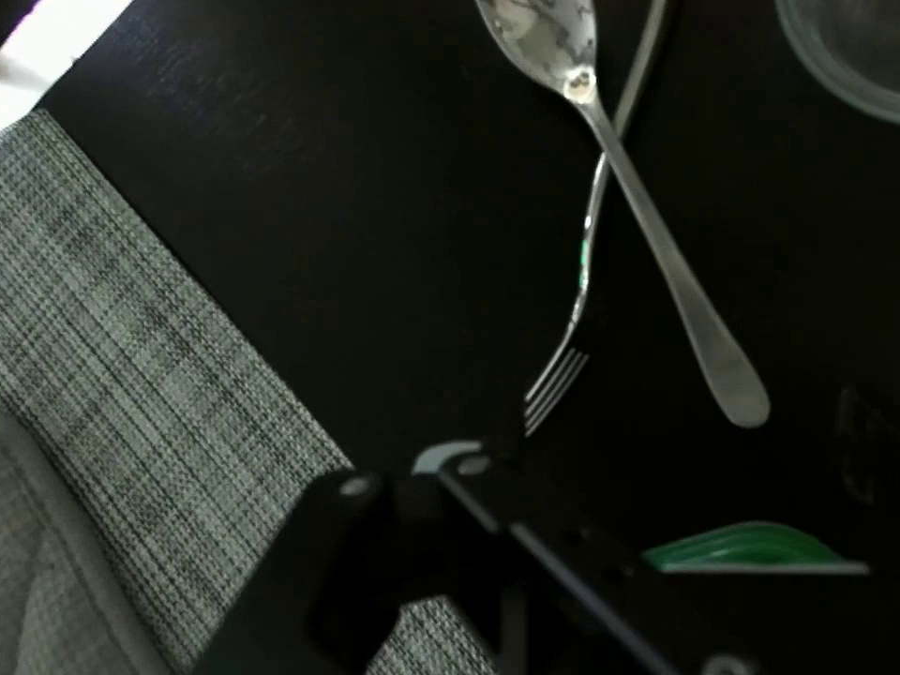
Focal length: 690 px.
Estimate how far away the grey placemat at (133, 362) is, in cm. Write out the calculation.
True size ≈ 8.4 cm
Edge pixels: (40, 443), (208, 298)
Apparent size = √((208 − 40)² + (443 − 298)²) = 222 px
Depth = focal length × true size / apparent size = 690 × 8.4 / 222 = 26.1 cm
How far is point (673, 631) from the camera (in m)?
0.07
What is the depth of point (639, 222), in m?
0.21
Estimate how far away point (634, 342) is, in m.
0.21
